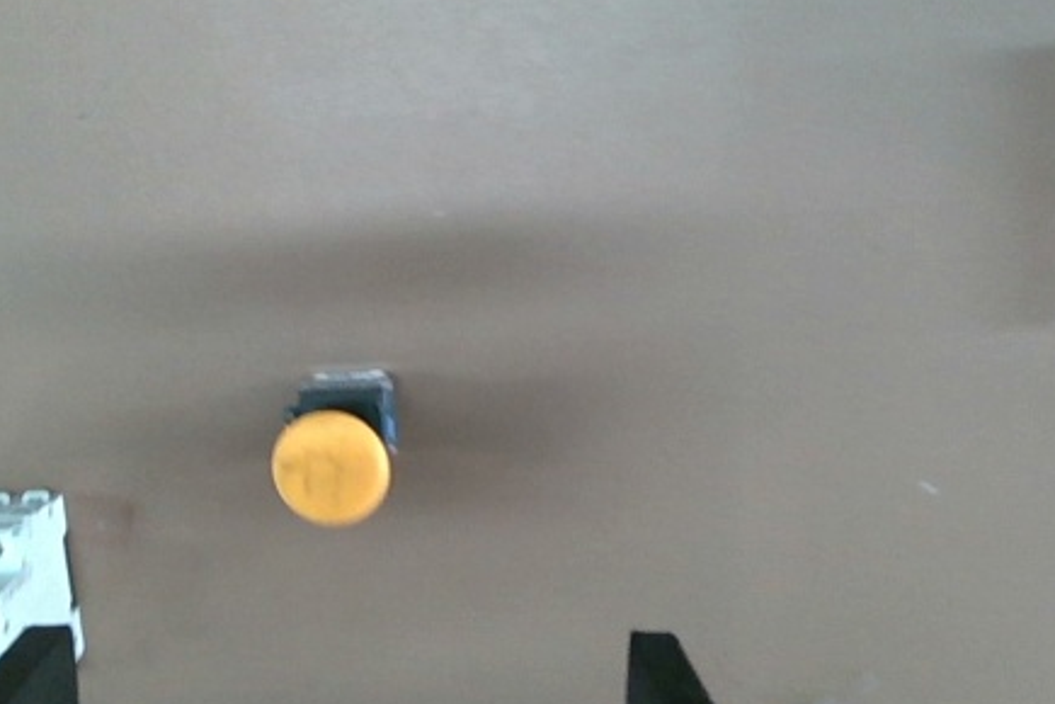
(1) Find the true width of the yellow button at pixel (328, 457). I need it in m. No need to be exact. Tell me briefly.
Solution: Close to 0.04 metres.
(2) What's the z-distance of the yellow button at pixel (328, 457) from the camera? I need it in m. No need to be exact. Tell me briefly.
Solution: Close to 0.31 metres.
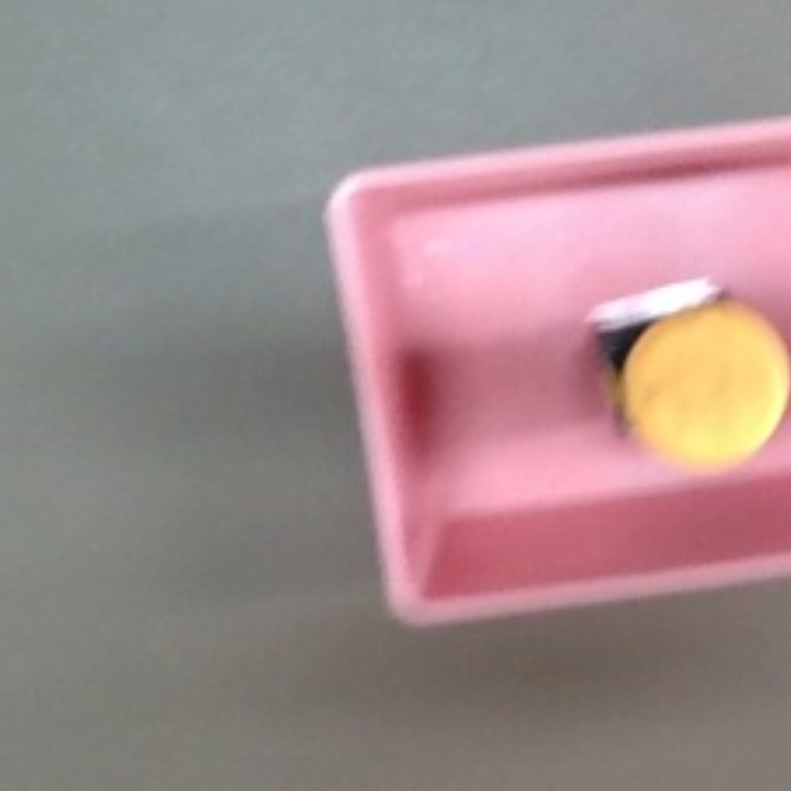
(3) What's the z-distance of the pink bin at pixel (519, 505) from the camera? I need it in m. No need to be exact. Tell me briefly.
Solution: Close to 0.40 metres.
